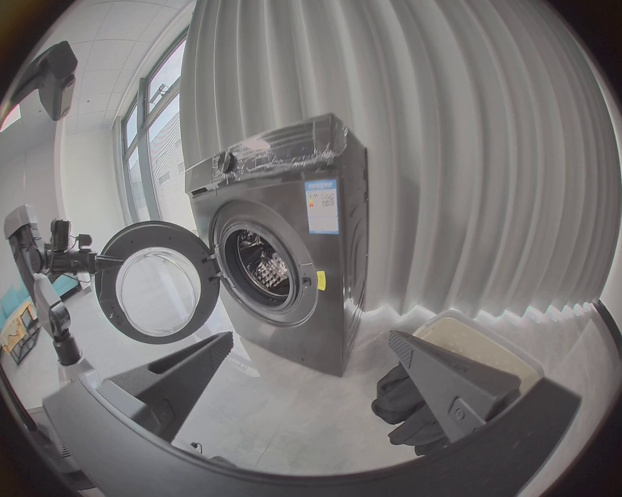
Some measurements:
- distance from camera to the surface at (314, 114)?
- The surface at (314, 114) appears at a camera distance of 0.657 m.
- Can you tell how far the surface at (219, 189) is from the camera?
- The depth of the surface at (219, 189) is 0.448 m.
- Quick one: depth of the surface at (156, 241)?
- From the lens, the surface at (156, 241) is about 0.422 m away.
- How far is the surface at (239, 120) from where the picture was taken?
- The surface at (239, 120) is at a depth of 0.759 m.
